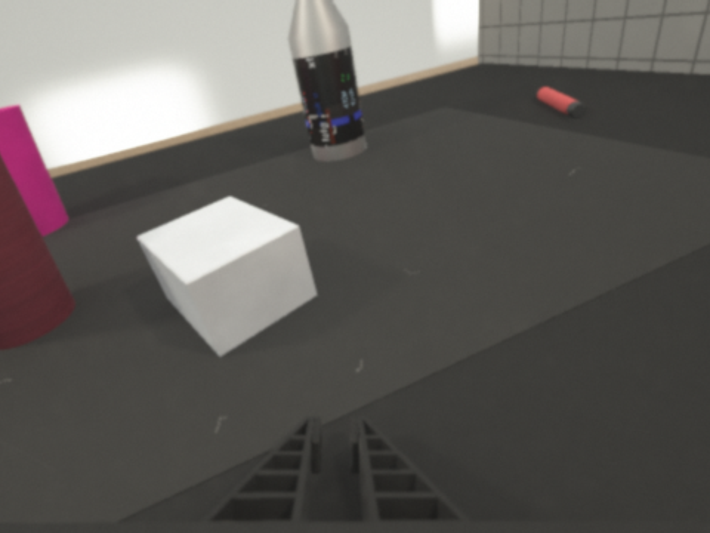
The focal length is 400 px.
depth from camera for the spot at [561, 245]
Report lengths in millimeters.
I'd say 226 mm.
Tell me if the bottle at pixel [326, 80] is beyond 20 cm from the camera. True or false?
true
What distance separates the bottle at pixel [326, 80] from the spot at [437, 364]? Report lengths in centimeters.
30.6 cm
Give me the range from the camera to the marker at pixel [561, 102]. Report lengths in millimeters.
It's 418 mm away.
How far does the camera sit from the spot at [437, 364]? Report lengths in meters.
The spot at [437, 364] sits about 0.168 m away.
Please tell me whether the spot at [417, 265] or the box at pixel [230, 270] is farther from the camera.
The farther one is the spot at [417, 265].
